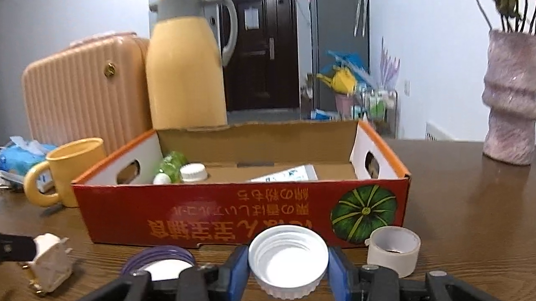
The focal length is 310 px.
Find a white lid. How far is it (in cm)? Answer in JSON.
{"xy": [193, 171], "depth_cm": 43.0}
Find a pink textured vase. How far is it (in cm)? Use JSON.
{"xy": [516, 77], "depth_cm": 40.0}
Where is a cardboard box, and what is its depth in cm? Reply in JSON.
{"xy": [358, 194], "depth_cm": 25.4}
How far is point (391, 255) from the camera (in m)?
0.230
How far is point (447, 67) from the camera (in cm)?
116.0
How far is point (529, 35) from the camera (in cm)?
35.8
